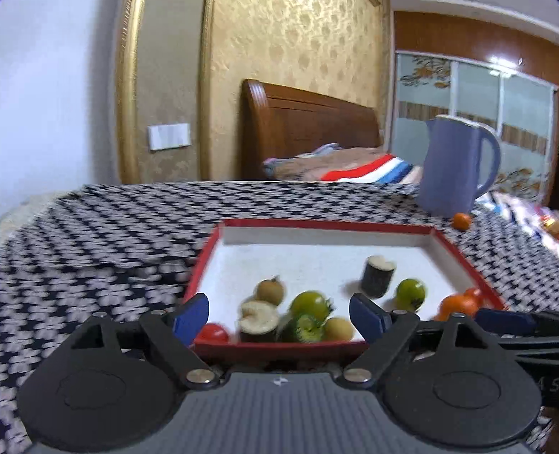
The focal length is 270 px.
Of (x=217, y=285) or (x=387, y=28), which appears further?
(x=387, y=28)

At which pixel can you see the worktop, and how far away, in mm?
[103,227], 396 mm

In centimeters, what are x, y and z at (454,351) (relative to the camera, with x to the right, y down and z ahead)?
(5.2, 3.6, 6.0)

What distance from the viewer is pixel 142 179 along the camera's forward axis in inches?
35.83

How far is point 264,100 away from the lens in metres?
1.248

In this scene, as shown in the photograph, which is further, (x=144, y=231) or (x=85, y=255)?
(x=144, y=231)

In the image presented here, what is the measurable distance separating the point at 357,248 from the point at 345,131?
71.21 inches

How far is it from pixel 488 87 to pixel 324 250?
370.8 cm

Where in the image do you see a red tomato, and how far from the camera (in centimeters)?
[211,333], 19.3 centimeters

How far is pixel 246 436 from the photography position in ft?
0.132

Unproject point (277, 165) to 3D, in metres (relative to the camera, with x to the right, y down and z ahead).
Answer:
(-0.008, -0.284, 1.230)

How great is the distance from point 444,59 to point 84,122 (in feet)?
12.809

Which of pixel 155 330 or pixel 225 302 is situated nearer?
pixel 155 330

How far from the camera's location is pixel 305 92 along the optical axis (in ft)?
5.045

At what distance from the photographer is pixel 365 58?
216.5 cm

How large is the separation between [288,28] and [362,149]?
1.024m

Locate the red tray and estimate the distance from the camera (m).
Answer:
(211, 245), 0.304 m

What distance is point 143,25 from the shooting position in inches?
26.68

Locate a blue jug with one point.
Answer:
(458,167)

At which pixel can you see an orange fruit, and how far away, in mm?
(461, 221), 461 mm

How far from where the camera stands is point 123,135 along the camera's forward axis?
782 mm

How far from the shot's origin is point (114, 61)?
672 mm
